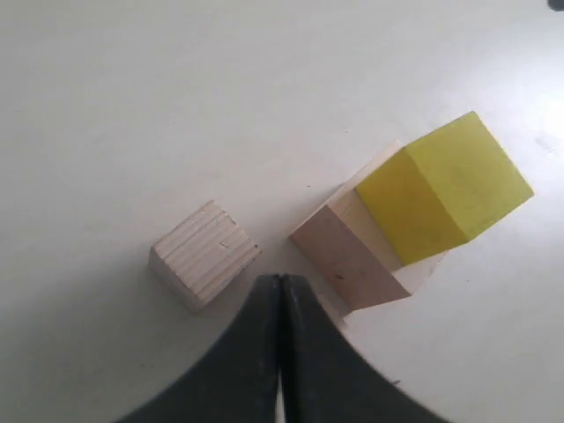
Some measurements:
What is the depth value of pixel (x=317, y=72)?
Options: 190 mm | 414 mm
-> 414 mm
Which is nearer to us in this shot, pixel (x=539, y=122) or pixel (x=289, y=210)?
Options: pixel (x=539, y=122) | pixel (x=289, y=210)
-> pixel (x=289, y=210)
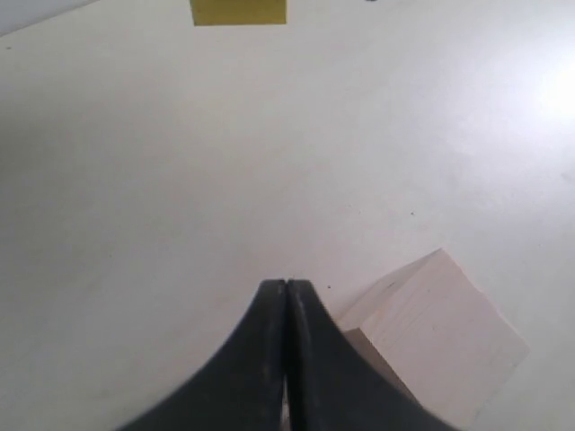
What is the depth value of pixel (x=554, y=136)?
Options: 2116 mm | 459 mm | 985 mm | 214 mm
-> 459 mm
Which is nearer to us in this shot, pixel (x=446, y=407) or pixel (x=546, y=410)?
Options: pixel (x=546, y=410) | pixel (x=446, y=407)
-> pixel (x=446, y=407)
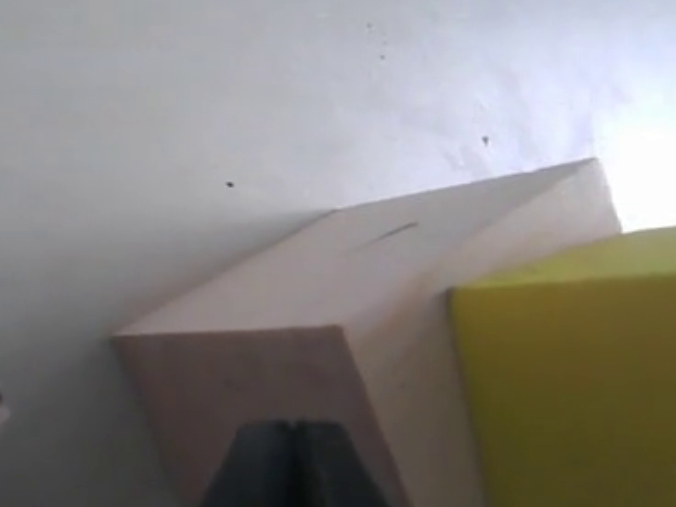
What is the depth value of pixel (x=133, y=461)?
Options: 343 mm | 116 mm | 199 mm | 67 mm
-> 199 mm
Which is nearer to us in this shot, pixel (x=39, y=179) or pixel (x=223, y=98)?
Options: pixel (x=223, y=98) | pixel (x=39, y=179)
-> pixel (x=39, y=179)
